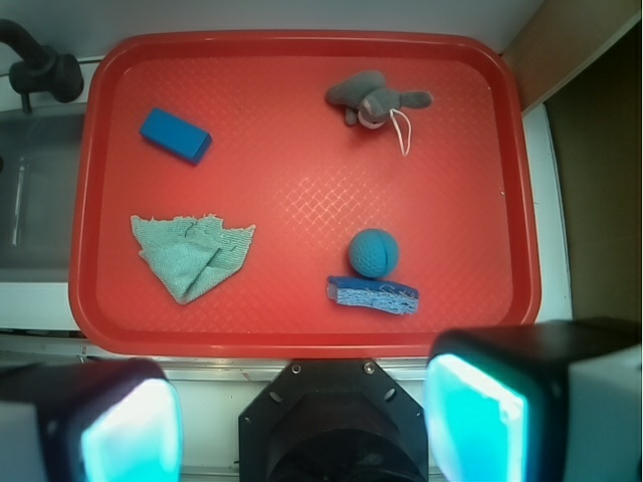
Please verify whether the lens is less than 120 mm from the toy at 375,99. Answer: no
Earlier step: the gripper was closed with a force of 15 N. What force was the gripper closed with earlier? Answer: 15 N
Point 337,401 vs the blue block at 176,135, which is nearer the lens? Answer: point 337,401
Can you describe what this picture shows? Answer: A robot's gripper hovers over a tray with a few small objects spread out on it, set next to a sink.
What's the camera's distance to the ball at 375,253? Answer: 259 mm
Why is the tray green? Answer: It isn't green; the tray is red.
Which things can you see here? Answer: There's a red tray holding a blue block, a grey plush toy, a green cloth, a blue ball and a blue sponge-like piece, with a dark faucet and sink beside it.
Report the depth value at the faucet at 40,71. Answer: 276 mm
